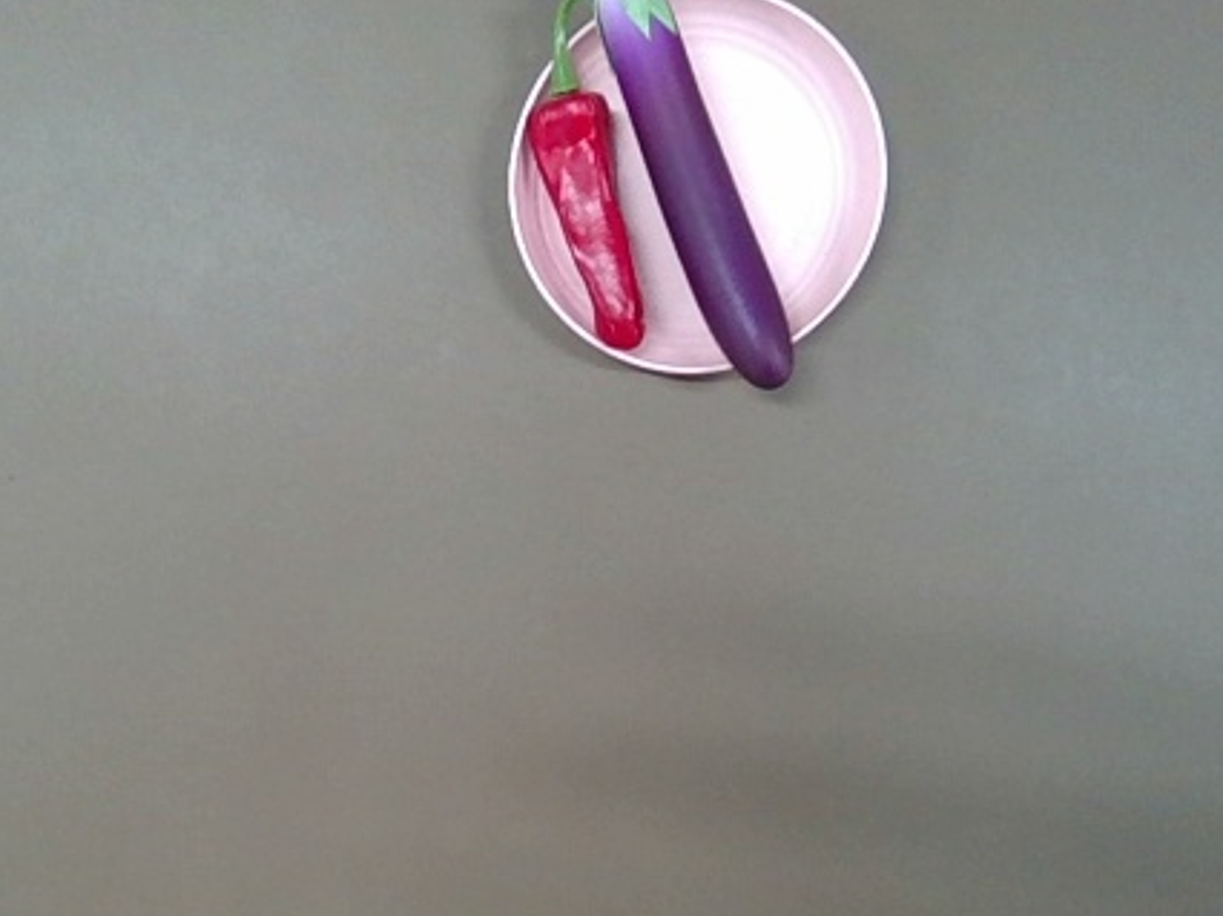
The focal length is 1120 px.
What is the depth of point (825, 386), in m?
0.62
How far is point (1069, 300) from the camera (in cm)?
61.1
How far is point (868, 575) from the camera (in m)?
0.64
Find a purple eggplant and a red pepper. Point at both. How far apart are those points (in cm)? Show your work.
Purple eggplant: at (701, 205), depth ≈ 55.7 cm
Red pepper: at (567, 124), depth ≈ 57.5 cm
Difference across the image ≈ 8.2 cm
Depth difference = 57.5 − 55.7 = 1.8 cm
Straight-line distance = √(difference across the image² + depth difference²) = √(8.2² + 1.8²) = 8.4 cm
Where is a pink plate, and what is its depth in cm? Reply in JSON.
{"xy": [785, 90], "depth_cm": 59.4}
